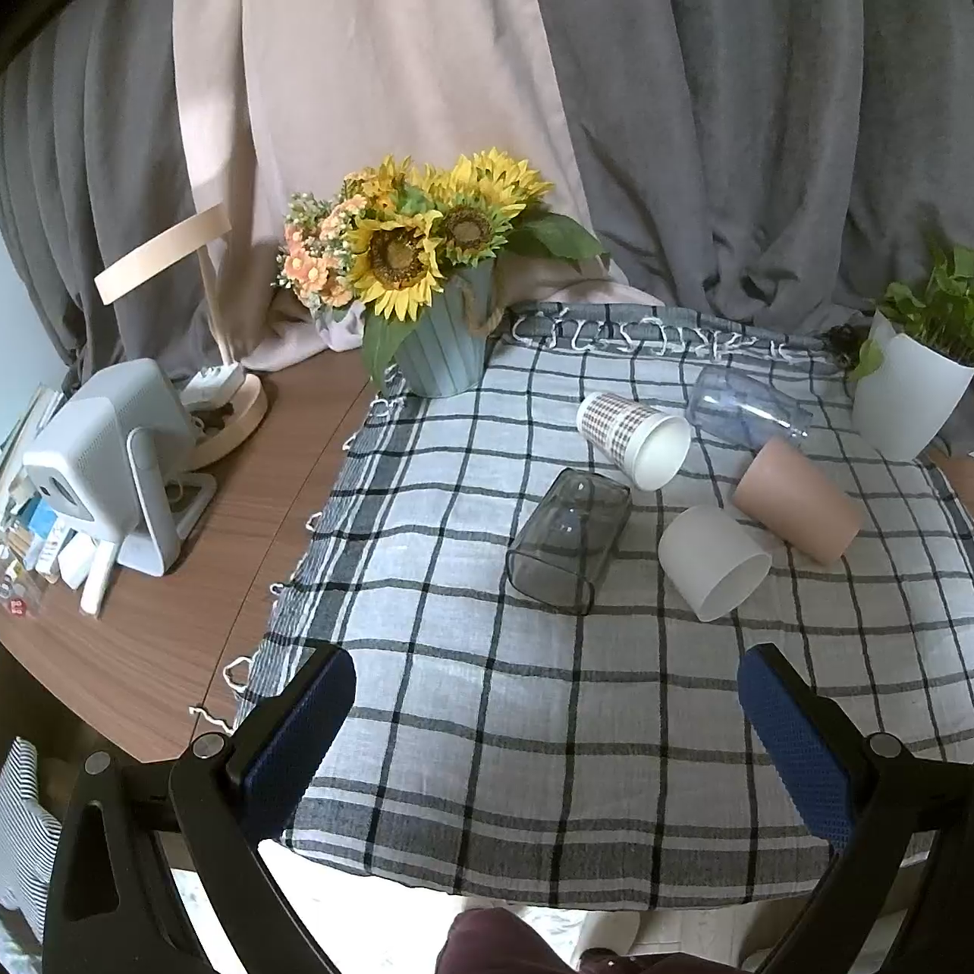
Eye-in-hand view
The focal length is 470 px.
Is the part of the white plant pot at (x=908, y=398) lost if only the left half of the frame is kept?
yes
From the viewpoint of someone facing the lens, which side is the sunflower vase on when compared to the patterned paper cup at (x=632, y=439), right or left?
right
So that the arms' paths don't cross, which object should the left-hand arm in the image handle, the sunflower vase or the pink cup at (x=798, y=501)?
the sunflower vase
